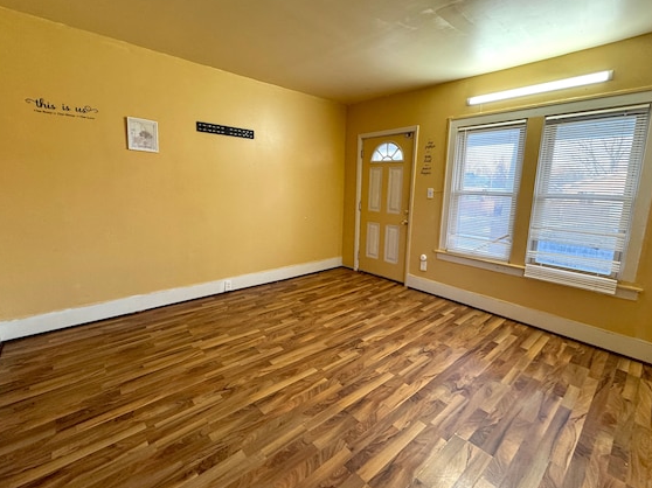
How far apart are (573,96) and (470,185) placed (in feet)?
3.95

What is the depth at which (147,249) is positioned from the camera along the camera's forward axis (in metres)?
3.26

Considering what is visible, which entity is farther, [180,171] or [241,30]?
[180,171]

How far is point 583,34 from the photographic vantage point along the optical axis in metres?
2.20

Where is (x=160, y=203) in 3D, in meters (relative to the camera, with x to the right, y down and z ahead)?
(-1.74, -0.44, 3.26)

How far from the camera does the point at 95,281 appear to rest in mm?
3016

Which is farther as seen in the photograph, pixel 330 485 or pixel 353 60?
pixel 353 60

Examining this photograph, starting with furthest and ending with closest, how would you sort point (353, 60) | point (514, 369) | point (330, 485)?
point (353, 60) > point (514, 369) > point (330, 485)

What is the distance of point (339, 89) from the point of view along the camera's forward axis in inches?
154

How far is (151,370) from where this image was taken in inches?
90.6

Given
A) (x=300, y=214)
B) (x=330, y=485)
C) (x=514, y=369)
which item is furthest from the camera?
(x=300, y=214)

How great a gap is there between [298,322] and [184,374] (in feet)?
3.65

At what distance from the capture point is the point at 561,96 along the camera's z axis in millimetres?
2617

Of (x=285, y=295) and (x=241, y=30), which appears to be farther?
(x=285, y=295)

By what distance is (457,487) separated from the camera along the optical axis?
1.41 meters

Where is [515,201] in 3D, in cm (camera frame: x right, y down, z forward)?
(201, -45, 302)

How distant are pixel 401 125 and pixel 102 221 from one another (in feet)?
11.8

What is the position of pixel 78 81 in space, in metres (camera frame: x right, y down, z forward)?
(-2.15, -1.43, 2.69)

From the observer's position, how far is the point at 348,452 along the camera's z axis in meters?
1.60

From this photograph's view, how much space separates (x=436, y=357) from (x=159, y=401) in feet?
6.64

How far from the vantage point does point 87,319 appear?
301 centimetres

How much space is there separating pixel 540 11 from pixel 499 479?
287cm

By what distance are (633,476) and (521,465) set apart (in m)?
0.52
